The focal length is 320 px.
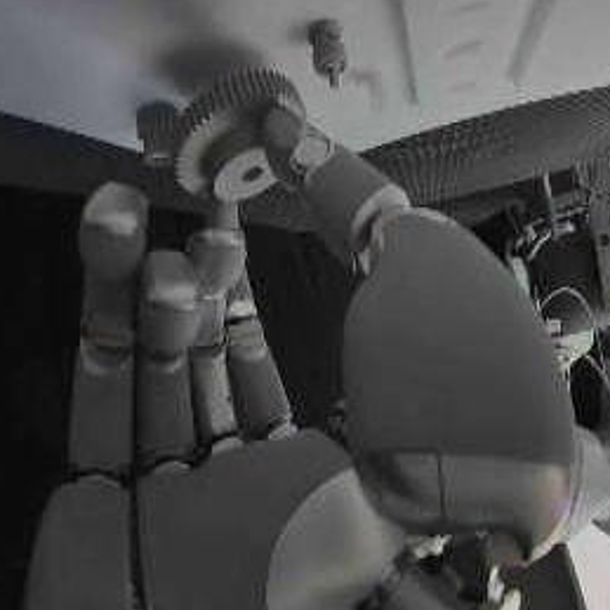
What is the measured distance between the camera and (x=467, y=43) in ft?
0.376

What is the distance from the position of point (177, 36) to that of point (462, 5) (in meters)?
0.111

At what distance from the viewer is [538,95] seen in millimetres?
175

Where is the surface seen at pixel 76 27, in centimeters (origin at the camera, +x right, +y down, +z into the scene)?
(-7.8, -7.3, 7.2)

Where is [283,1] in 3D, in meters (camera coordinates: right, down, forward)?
(-0.007, -0.085, 0.090)

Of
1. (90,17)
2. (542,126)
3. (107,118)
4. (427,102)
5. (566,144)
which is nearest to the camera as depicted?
(90,17)

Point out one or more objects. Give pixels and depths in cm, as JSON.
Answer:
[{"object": "short peg", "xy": [323, 45], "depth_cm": 10.4}, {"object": "small toothed gear", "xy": [239, 137], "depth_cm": 10.7}]

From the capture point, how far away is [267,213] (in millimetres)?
421

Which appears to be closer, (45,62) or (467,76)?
(45,62)

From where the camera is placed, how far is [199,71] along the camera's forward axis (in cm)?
11.8

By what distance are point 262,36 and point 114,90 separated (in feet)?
0.230

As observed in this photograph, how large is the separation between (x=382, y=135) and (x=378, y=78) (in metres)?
0.086

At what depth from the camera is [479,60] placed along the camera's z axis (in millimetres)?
130

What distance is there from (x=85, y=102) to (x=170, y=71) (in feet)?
0.147

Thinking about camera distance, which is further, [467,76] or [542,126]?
[542,126]

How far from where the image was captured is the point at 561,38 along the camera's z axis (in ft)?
0.352

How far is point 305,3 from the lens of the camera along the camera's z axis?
9.3cm

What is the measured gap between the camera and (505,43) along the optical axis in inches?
4.59
